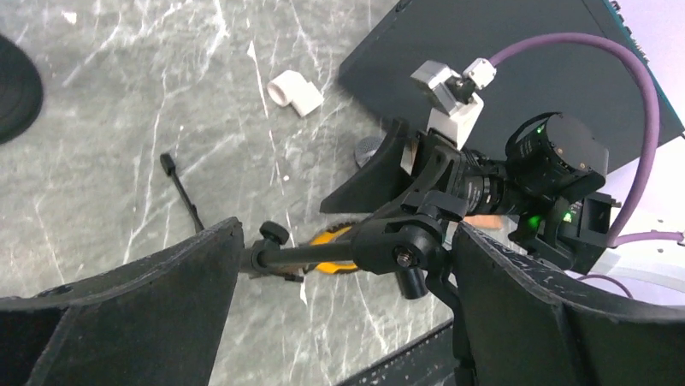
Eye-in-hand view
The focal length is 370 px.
fingertips to the round-based stand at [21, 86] under 6 in? Yes or no?

No.

